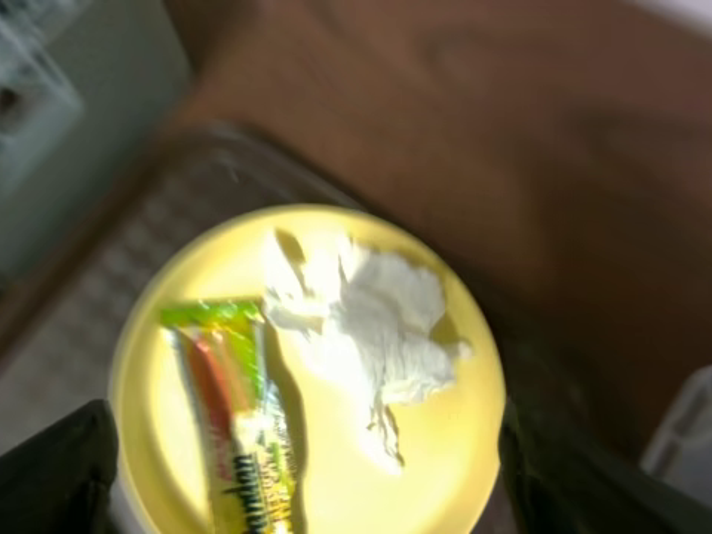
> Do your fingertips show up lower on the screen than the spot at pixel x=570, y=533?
no
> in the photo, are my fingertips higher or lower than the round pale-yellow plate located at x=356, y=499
higher
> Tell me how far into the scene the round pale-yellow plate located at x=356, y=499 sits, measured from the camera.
233 mm
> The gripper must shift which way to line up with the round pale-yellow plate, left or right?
right
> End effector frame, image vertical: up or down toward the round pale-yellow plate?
down
